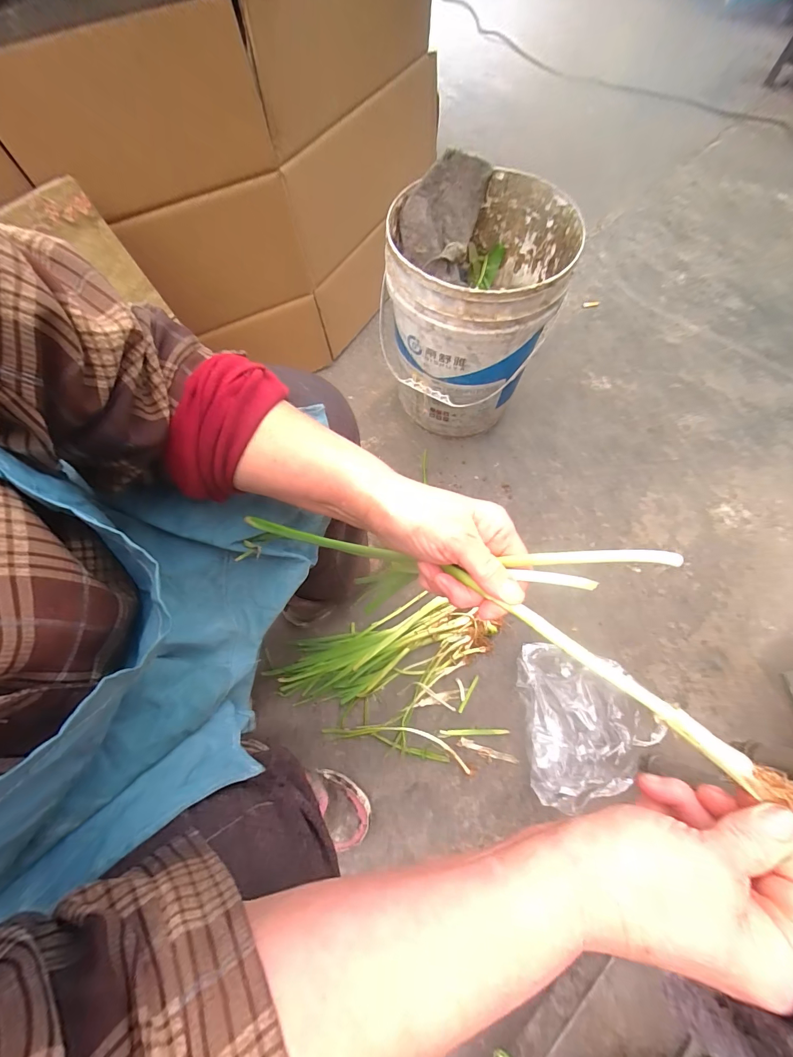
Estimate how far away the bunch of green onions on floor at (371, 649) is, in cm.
69.4
